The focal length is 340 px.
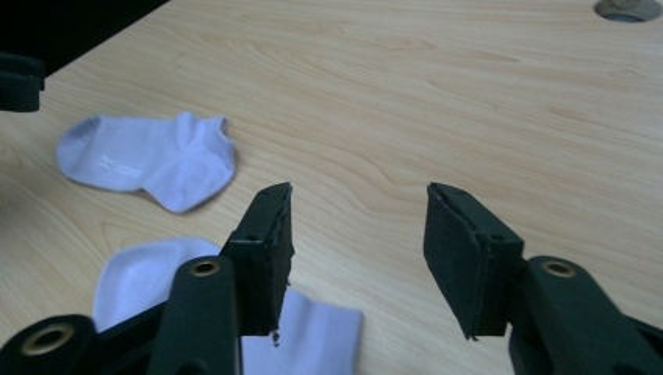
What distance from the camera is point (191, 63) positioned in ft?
1.213

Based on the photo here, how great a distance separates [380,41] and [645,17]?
0.218 m

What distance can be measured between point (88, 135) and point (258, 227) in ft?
1.003

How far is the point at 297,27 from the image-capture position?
377 millimetres

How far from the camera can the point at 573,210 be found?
0.188m

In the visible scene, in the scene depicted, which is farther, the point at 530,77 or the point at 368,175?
the point at 530,77

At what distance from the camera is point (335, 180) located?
23.2 centimetres

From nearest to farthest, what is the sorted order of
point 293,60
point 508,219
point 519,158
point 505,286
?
point 505,286
point 508,219
point 519,158
point 293,60

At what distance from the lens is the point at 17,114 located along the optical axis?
36.8 centimetres

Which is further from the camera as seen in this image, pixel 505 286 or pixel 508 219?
pixel 508 219

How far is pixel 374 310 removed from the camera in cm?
17.4

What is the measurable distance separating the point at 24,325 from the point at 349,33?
0.349 m

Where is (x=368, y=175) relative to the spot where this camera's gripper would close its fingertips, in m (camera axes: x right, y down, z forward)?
(0.016, -0.014, 0.117)

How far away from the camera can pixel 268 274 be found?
0.073 m

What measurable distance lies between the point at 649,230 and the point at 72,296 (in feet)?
1.088

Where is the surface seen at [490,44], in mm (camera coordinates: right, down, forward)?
(140, -125, 297)

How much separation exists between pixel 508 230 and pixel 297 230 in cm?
15.1

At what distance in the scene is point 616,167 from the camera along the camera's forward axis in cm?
20.0

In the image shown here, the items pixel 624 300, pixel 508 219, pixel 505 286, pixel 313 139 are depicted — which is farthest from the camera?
pixel 313 139

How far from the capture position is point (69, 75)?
40.6cm

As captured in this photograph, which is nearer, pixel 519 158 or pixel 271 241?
pixel 271 241

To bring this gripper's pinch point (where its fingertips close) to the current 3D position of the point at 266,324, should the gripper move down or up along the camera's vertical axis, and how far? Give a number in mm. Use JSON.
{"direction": "down", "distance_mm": 24}

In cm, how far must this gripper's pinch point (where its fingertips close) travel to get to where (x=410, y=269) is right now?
8.8

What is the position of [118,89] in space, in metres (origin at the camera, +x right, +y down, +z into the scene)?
(-0.229, -0.105, 0.363)

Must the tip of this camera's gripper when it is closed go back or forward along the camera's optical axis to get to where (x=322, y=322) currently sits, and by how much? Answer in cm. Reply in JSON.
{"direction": "forward", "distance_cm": 5.6}

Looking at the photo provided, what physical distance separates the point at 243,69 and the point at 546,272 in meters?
0.336

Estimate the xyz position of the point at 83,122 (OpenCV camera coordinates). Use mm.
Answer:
(-226, -59, 309)
